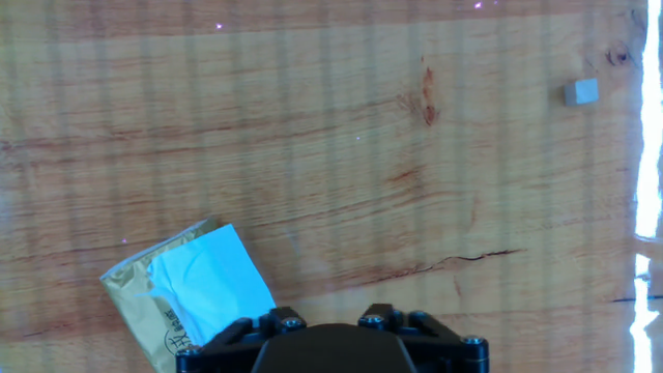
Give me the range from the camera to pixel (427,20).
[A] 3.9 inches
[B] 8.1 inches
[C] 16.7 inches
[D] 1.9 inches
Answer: C
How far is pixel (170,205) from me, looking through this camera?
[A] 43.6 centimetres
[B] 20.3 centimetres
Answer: A
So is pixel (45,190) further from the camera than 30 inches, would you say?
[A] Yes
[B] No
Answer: B
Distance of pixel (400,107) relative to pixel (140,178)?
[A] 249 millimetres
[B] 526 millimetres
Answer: A
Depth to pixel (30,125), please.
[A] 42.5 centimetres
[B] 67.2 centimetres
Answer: A
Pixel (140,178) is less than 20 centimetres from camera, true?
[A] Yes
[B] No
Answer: B
